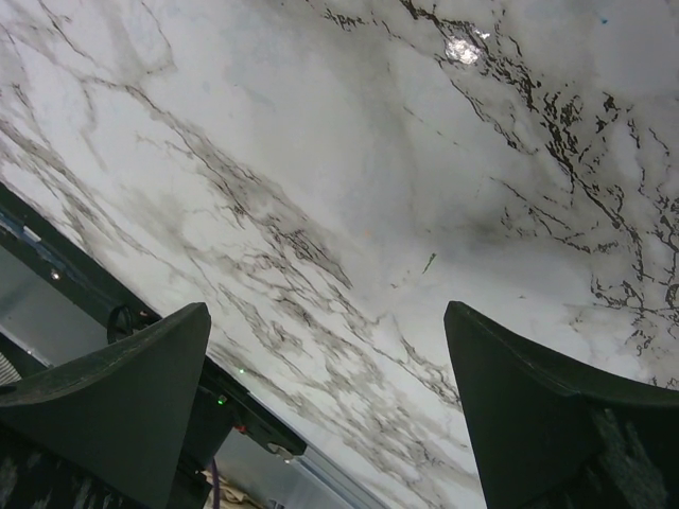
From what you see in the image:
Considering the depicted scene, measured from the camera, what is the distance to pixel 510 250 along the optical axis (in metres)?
0.152

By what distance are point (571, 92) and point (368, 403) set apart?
231 millimetres

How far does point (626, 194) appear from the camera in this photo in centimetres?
12.1

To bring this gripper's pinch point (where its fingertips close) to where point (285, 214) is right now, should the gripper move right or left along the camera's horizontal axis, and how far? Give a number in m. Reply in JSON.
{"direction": "left", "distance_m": 0.020}

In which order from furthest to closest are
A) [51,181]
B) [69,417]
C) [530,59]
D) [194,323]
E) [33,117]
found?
[51,181] > [33,117] > [194,323] > [530,59] > [69,417]

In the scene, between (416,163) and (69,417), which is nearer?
(69,417)

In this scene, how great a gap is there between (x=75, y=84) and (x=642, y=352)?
0.271m

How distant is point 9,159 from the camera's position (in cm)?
27.8

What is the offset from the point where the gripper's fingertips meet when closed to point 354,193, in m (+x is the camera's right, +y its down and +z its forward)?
(0.011, -0.045, 0.017)

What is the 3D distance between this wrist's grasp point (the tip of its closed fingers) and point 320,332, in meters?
0.105

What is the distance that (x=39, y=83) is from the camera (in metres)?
0.207

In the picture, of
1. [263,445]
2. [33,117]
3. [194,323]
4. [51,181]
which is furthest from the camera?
[263,445]

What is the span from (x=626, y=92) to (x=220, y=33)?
0.127m

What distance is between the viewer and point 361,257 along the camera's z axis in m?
0.190

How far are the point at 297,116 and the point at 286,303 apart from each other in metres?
0.122

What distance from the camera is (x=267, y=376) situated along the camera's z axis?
13.09 inches

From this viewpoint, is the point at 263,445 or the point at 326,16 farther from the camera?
the point at 263,445

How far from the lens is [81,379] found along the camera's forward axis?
0.082 metres

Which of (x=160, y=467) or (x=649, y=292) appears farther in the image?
(x=649, y=292)

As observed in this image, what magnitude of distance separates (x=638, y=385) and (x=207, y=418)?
1.163ft

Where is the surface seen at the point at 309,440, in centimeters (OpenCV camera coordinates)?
(-3.1, 17.4, 39.3)

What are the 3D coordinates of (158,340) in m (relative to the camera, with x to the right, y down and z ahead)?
(-0.048, 0.022, 0.109)

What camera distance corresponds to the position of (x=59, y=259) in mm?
363

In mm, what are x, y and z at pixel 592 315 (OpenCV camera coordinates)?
(94, 22, 155)

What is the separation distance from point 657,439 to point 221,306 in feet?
0.869

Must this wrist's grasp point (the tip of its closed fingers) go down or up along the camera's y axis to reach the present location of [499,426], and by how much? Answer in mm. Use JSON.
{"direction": "down", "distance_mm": 22}

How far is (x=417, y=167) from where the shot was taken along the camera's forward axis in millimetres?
146
